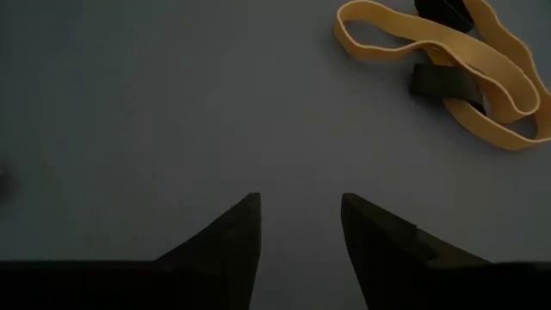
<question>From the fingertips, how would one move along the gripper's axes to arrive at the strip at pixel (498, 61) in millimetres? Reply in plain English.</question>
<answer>Go 144 mm to the right, 50 mm up and 111 mm forward.</answer>
